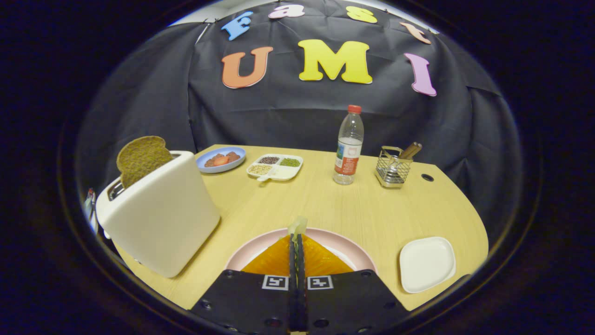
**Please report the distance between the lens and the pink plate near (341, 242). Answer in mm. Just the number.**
197

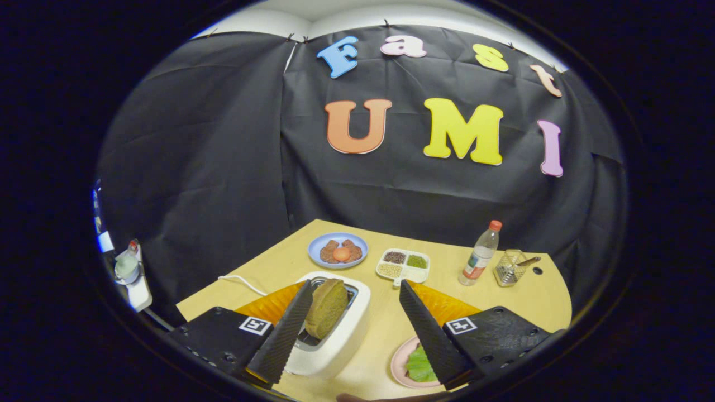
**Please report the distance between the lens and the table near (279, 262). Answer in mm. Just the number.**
495

